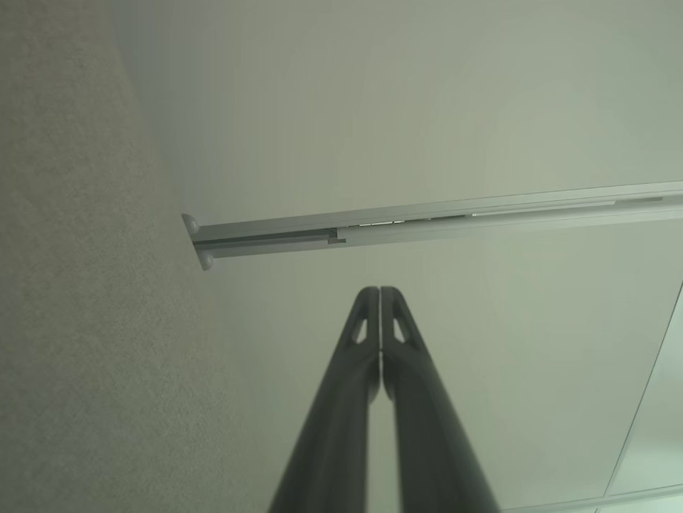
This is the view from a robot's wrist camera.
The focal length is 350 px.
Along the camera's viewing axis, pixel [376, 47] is 54 centimetres out.
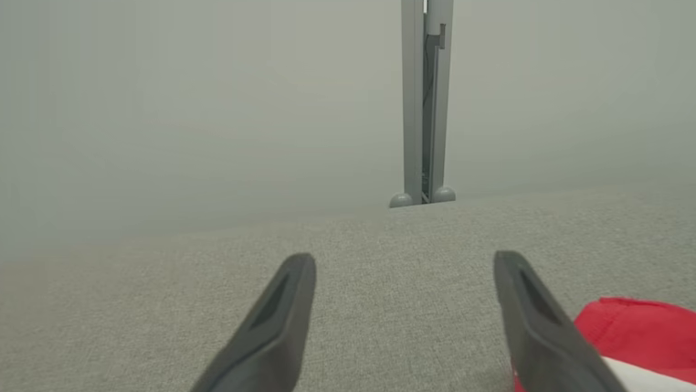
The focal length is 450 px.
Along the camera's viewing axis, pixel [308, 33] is 65 centimetres out.
